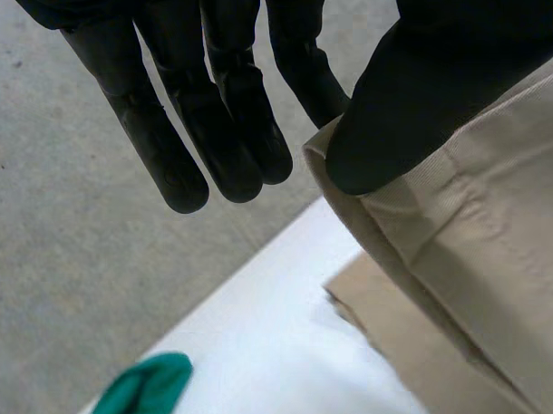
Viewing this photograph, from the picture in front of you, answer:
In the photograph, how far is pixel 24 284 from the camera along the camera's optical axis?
0.551 meters

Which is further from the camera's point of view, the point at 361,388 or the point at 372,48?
the point at 372,48

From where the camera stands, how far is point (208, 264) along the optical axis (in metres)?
0.675

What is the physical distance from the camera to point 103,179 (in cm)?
59.8

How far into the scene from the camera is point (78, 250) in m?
0.582

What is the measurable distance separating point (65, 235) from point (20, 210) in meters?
0.072

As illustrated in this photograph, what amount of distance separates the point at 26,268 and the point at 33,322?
0.278 ft

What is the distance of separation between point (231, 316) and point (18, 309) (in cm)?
32.8

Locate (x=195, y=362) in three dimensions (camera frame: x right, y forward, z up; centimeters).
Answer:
(-11.0, 48.5, -21.3)

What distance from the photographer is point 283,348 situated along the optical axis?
39.3cm

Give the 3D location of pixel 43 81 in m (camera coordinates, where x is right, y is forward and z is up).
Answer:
(-0.369, 0.561, 0.198)

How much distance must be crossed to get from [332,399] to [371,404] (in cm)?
3.8

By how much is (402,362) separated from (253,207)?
18.59 inches

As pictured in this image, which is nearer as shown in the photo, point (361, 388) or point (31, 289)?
point (361, 388)

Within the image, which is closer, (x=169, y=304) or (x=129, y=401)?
(x=129, y=401)

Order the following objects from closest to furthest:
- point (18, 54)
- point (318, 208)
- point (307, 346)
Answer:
point (307, 346)
point (18, 54)
point (318, 208)

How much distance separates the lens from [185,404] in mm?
412

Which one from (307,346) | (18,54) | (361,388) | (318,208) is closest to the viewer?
(361,388)

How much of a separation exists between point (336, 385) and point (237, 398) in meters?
0.119

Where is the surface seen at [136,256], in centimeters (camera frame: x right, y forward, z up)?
(-24.3, 62.0, -8.7)

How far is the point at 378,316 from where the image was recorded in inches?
13.51

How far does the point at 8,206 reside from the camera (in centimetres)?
54.2

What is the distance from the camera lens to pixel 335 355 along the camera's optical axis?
0.337 m
